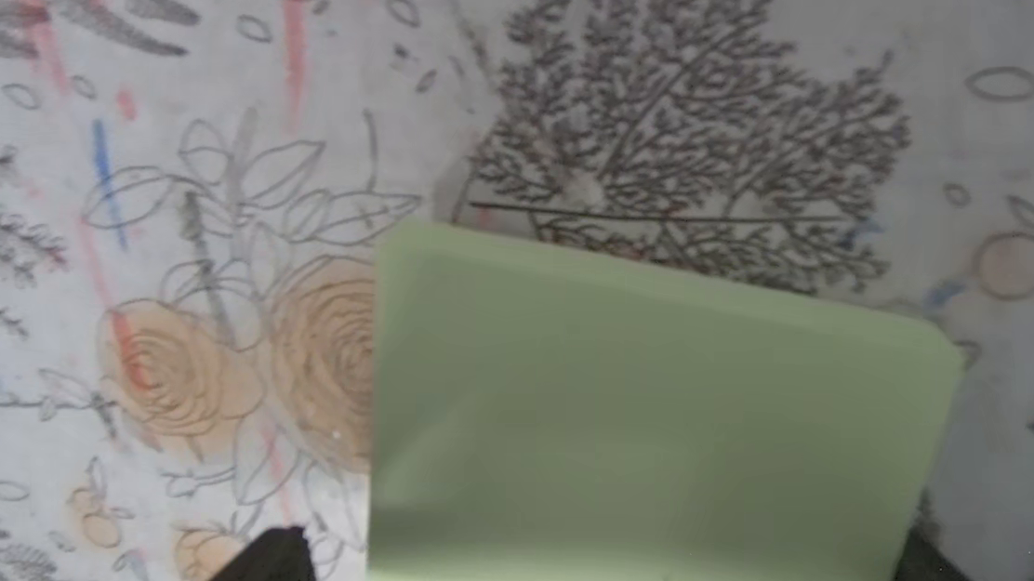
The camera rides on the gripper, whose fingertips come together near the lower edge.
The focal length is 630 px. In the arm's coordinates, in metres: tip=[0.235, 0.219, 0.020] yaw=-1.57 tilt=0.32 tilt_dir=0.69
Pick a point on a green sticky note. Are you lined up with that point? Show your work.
Green sticky note: pixel (623, 530)
Where the gripper would land: (590, 564)
Error right in the picture ~ 0.005 m
Error up in the picture ~ 0.009 m
Picture right, in the arm's axes = (cos(yaw), sin(yaw)) = (cos(-1.57), sin(-1.57)) = (0.001, -1.000)
Picture up, in the arm's axes = (-sin(yaw), cos(yaw)) = (1.000, 0.001)
Move = error right * picture right + error up * picture up = 0.005 * (0.001, -1.000) + 0.009 * (1.000, 0.001) = (0.009, -0.005) m
Goal = tip + move = (0.235, 0.219) + (0.009, -0.005) = (0.244, 0.214) m
Length of the move = sqrt(0.009**2 + (-0.005)**2) = 0.010 m
Lined up (within 0.02 m)? 0.010 < 0.02, so yes
